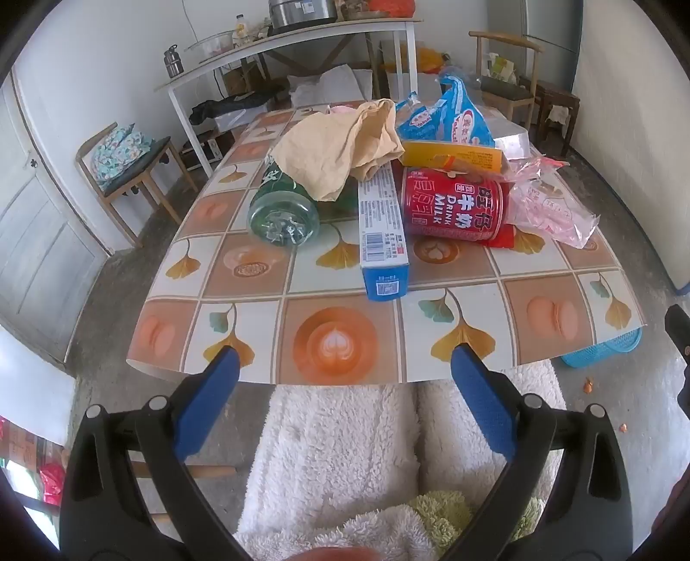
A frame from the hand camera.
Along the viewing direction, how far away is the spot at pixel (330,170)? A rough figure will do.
22 centimeters.
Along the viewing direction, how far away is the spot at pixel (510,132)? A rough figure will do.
31 centimeters.
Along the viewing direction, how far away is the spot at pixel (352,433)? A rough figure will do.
18 centimeters.
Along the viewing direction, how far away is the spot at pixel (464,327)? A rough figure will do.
20 centimeters.
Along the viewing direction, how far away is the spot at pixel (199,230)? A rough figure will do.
32 centimeters.
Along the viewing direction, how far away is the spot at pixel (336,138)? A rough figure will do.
22 centimeters.
